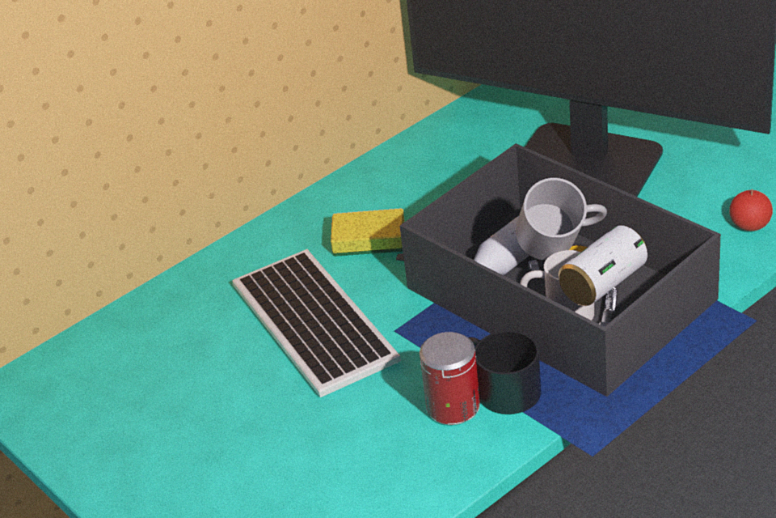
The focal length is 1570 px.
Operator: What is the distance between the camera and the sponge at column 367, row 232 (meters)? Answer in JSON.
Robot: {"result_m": 2.44}
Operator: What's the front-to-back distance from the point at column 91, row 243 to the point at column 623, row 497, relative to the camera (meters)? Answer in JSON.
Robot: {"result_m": 0.77}
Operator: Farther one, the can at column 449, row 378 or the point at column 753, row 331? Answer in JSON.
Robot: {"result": "point at column 753, row 331"}
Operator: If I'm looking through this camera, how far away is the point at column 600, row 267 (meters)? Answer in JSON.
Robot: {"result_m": 2.14}
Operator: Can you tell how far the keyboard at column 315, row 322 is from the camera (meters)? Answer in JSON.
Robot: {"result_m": 2.31}
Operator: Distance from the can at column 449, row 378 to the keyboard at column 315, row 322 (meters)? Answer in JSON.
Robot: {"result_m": 0.30}
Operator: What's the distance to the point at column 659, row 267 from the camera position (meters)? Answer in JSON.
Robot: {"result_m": 2.33}
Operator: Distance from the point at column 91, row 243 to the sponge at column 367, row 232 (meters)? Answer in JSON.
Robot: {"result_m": 0.42}
